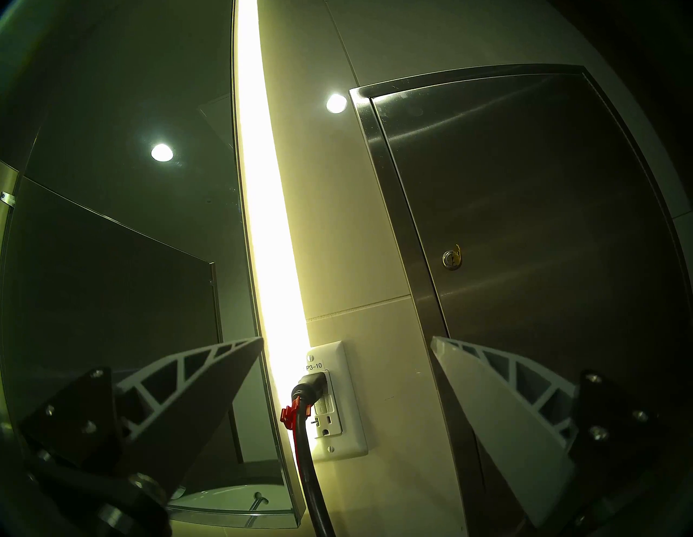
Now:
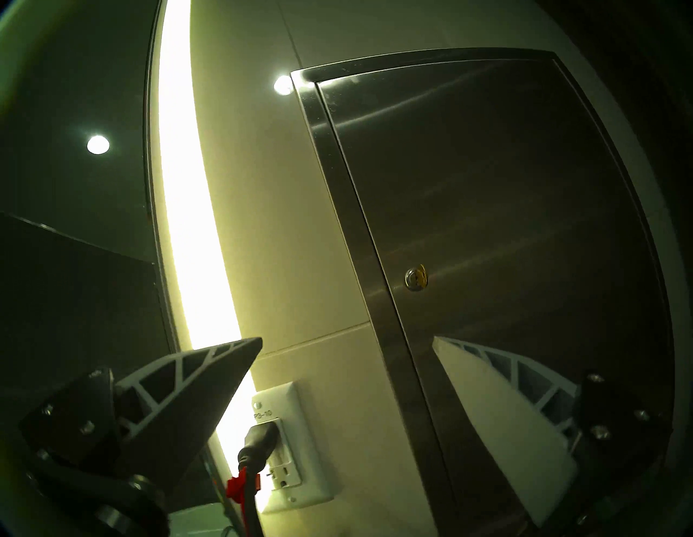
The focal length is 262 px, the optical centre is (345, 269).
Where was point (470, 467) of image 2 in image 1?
hidden
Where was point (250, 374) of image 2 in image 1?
[307, 332]
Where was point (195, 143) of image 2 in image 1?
[270, 146]
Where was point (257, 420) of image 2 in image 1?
[308, 371]
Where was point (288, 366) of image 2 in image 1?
[338, 327]
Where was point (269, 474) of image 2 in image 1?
[313, 422]
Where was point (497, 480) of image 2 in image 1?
hidden
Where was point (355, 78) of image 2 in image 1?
[404, 94]
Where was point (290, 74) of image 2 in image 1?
[349, 91]
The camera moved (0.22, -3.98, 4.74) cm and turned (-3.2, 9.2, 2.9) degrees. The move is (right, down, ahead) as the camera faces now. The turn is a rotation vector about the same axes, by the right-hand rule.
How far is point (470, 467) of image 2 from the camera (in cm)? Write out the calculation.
In image 1: hidden, so can't triangulate
Estimated depth: about 22.6 cm
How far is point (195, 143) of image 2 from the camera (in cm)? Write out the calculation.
In image 1: (270, 146)
Lens distortion: too large to triangulate
Estimated depth: about 26.8 cm
